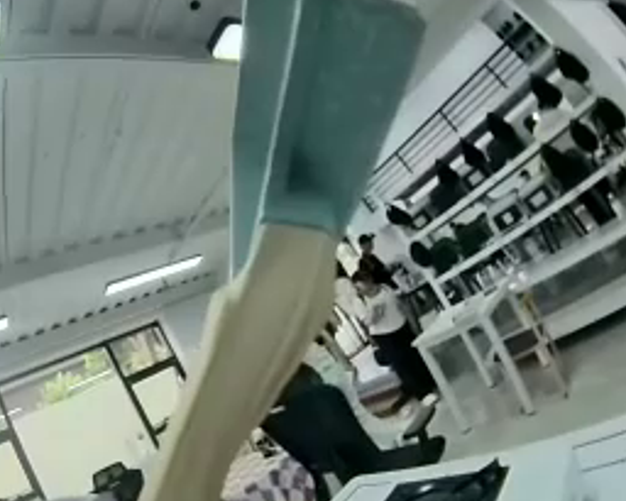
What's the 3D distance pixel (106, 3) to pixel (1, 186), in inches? 49.1
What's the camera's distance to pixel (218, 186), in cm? 358.3
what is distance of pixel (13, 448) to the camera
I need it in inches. 105.6
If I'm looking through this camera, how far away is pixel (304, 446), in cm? 142.4
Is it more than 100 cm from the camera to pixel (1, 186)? yep
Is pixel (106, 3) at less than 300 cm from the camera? yep
